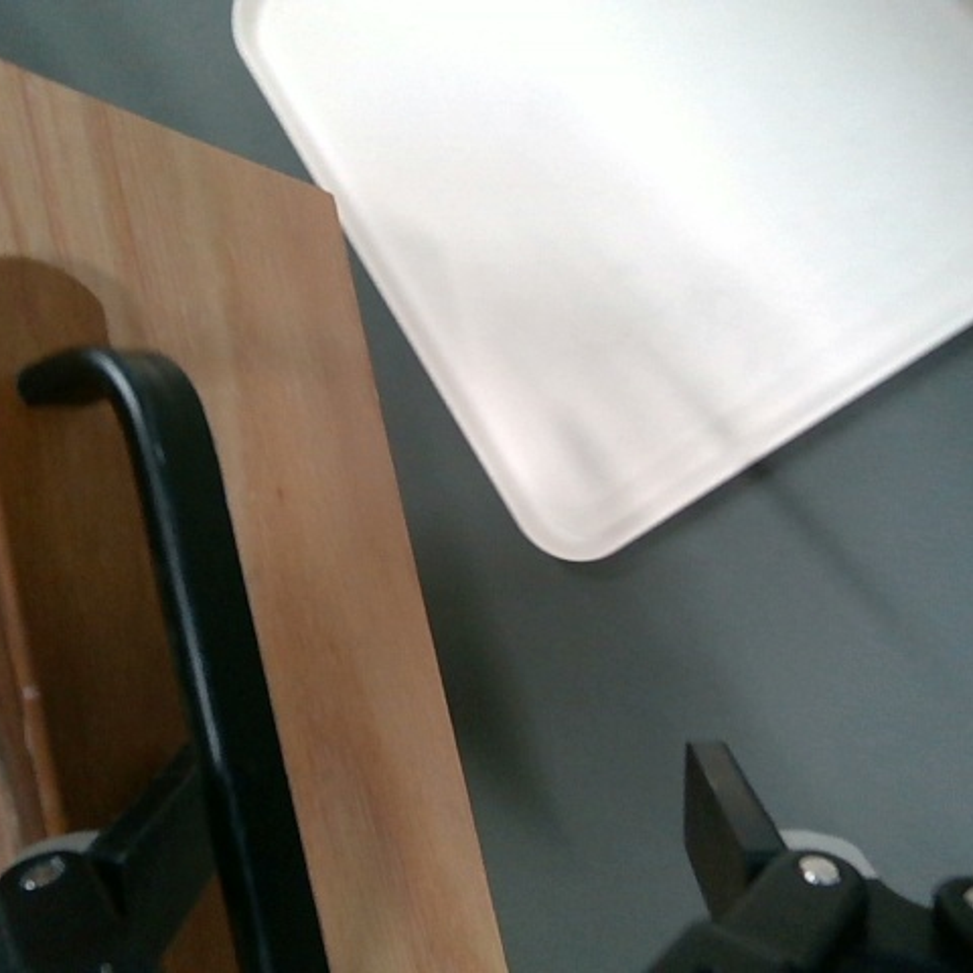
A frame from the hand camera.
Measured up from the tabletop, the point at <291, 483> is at 20 centimetres.
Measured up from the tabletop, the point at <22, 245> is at 26 centimetres.
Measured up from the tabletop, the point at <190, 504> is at 27 centimetres.
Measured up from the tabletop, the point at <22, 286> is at 26 centimetres.
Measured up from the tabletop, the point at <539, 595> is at 0 centimetres.
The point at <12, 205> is 26 centimetres above the tabletop.
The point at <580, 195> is 0 centimetres above the tabletop.
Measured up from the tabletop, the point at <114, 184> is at 23 centimetres.
